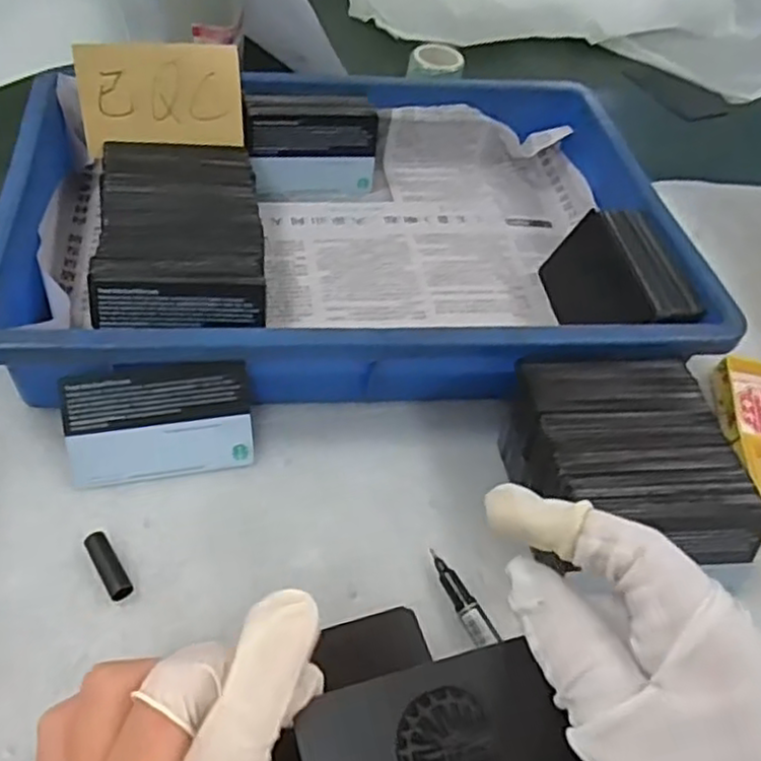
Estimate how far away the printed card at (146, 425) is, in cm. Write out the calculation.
Edge pixels: (63, 432), (251, 406)
Real size ≈ 8.9 cm
Size in pixels = √((251 − 63)² + (432 − 406)²) = 190 px
Focal length ≈ 700 px
Depth = focal length × real size / size in pixels = 700 × 8.9 / 190 = 32.8 cm
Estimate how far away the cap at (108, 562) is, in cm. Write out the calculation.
Edge pixels: (91, 532), (124, 599)
Real size ≈ 3.2 cm
Size in pixels = √((124 − 91)² + (599 − 532)²) = 75 px
Depth = focal length × real size / size in pixels = 700 × 3.2 / 75 = 29.9 cm
